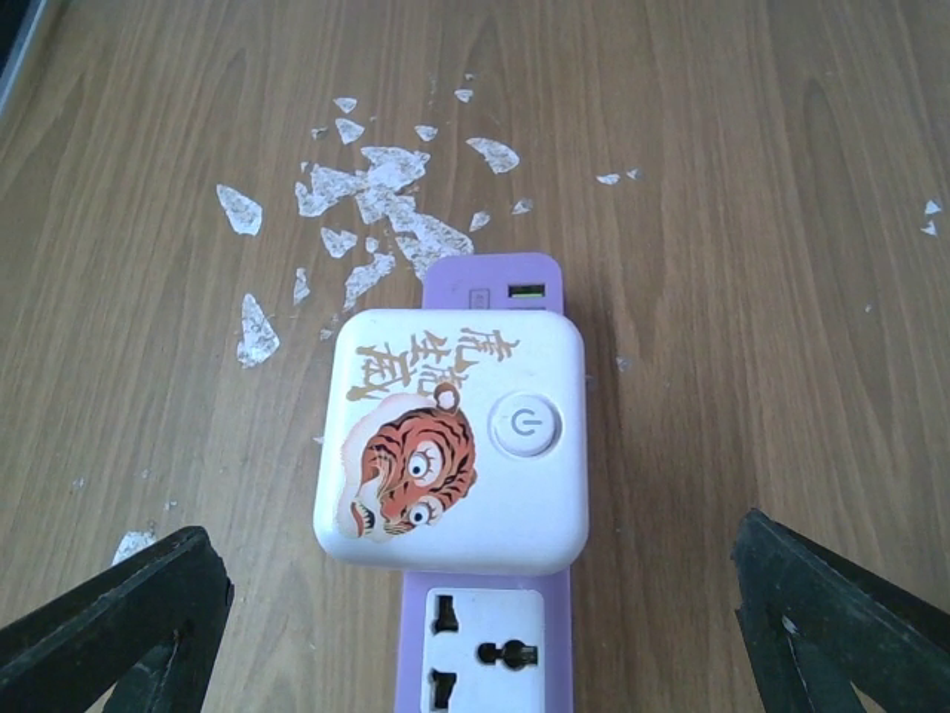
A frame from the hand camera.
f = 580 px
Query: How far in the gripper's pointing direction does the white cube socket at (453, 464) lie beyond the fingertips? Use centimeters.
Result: 2.6 cm from the fingertips.
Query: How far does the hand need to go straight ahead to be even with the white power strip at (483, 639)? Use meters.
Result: 0.039 m from the fingertips.
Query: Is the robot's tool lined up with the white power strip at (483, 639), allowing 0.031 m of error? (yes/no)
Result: no
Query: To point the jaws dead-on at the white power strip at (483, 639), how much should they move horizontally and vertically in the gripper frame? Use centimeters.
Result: It's 0.1 cm to the right and 7.0 cm down in the gripper's frame.
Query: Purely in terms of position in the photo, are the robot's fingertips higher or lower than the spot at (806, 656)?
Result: In the photo, the robot's fingertips appear higher than the spot at (806, 656).
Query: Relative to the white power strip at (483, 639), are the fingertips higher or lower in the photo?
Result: The fingertips are higher in the photo.
